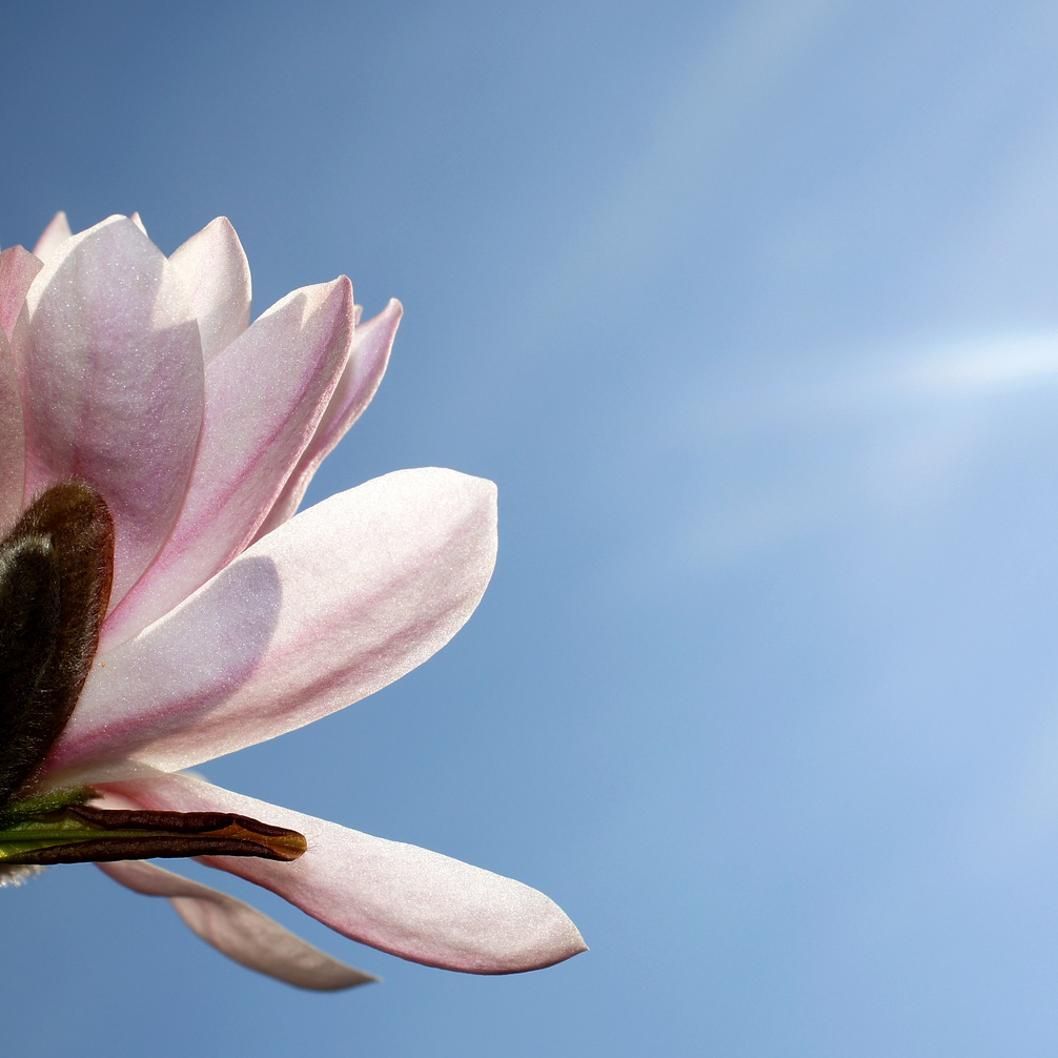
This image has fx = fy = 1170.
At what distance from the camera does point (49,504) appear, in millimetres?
About 94 millimetres
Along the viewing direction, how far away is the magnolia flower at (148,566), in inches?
About 3.9 inches
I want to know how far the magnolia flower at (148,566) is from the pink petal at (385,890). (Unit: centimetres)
About 3.3 centimetres
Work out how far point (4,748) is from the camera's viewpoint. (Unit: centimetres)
About 9.0 centimetres
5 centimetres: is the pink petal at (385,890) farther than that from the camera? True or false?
True
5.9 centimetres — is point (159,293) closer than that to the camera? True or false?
False
